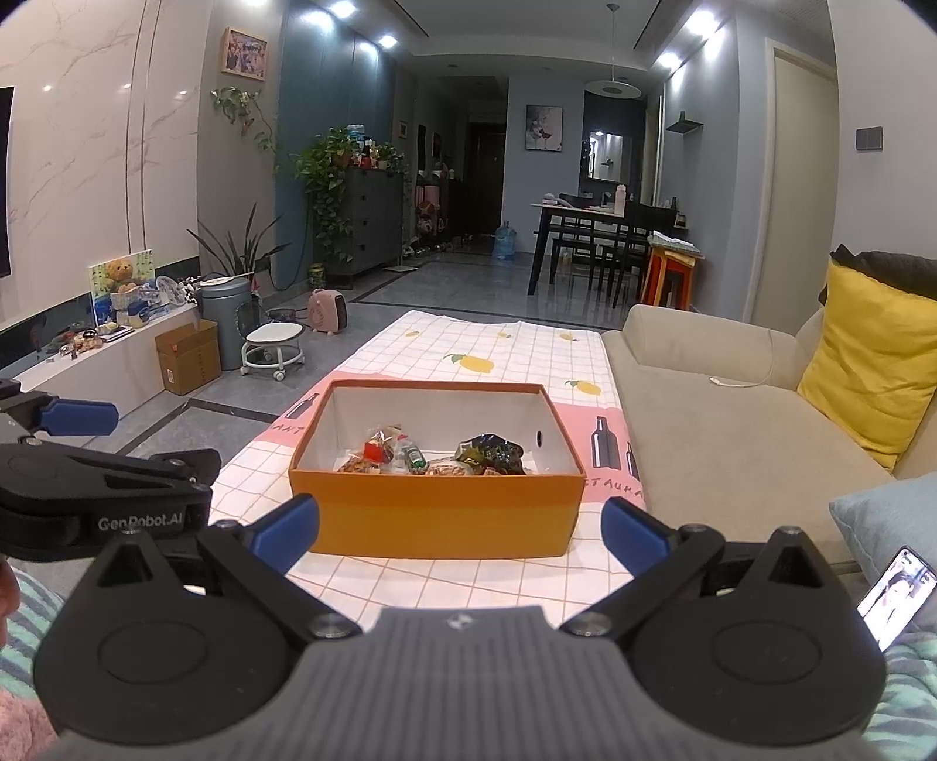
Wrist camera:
Not the length, the width: how wide is the open orange box at 434,516 in centimeters? A rough figure will do. Leave out the unit.
Answer: 29
i need the depth for the beige sofa at 732,422
Measure in centimeters. A rough figure will do. Leave out the unit.
Answer: 77
Which object, the open orange box at 434,516 or the dark crinkled bag at 492,454, has more distance to the camera?
Answer: dark crinkled bag
Find the real distance, not the image one, between the beige sofa at 732,422 and the open orange box at 434,516. Measure in centimeters. A rough figure will do. Leave out the unit.
Answer: 67
